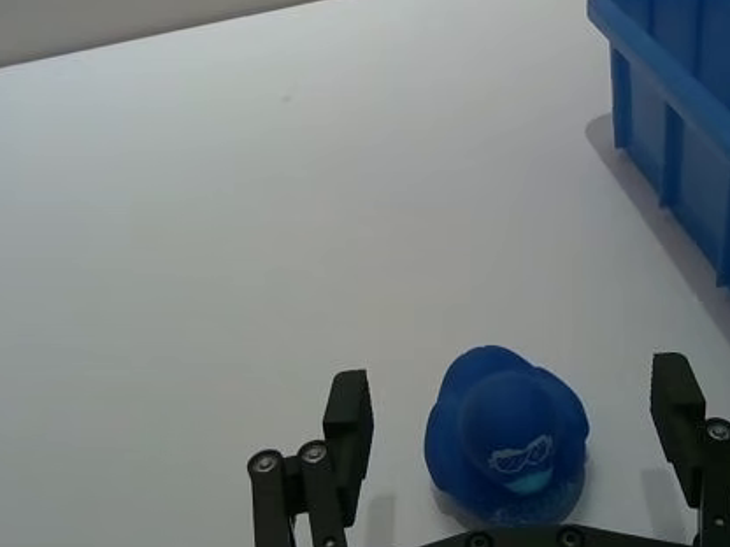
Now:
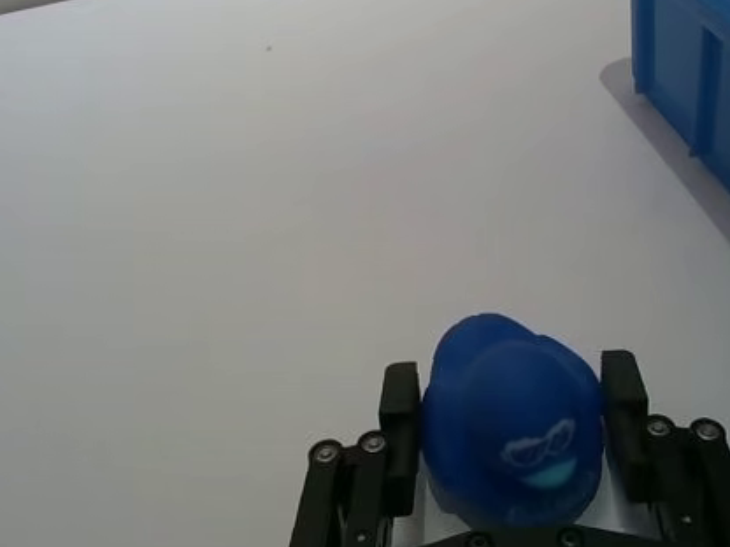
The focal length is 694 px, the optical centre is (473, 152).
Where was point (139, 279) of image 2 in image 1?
[169, 310]
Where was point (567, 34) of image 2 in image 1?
[557, 89]
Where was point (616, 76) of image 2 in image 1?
[600, 130]
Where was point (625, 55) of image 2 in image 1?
[608, 111]
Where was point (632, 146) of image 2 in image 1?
[610, 196]
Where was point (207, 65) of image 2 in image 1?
[230, 113]
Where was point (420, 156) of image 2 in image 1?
[420, 203]
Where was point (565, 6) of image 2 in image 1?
[556, 62]
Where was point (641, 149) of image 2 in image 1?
[618, 200]
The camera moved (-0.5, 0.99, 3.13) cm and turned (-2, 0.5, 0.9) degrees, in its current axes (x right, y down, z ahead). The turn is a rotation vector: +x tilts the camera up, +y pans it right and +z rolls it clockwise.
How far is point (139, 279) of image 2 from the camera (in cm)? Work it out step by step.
Match in image 1: (169, 310)
Lens distortion: small
Without the rotation = (169, 310) rotated by (2, -0.5, -0.9) degrees = (166, 290)
Parallax in x = 166 - 139 = 27 px
Pixels from centre = 166 - 473 = -307 px
Depth = (focal length * move right - pixels from centre * move ahead) / parallax = (694 * (-0.5) - (-307) * 3.13) / 27 = (-347 - (-960.91)) / 27 = 613.91 / 27 = 22.7 cm
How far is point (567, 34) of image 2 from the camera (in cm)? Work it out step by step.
Match in image 1: (557, 89)
Lens distortion: small
Without the rotation = (557, 89) rotated by (2, -0.5, -0.9) degrees = (550, 63)
Parallax in y = 63 - 34 = 29 px
Pixels from centre = 63 - 152 = -89 px
Depth = (focal length * move down - pixels from centre * move ahead) / parallax = (694 * 0.99 - (-89) * 3.13) / 29 = (687.06 - (-278.57)) / 29 = 965.63 / 29 = 33.3 cm
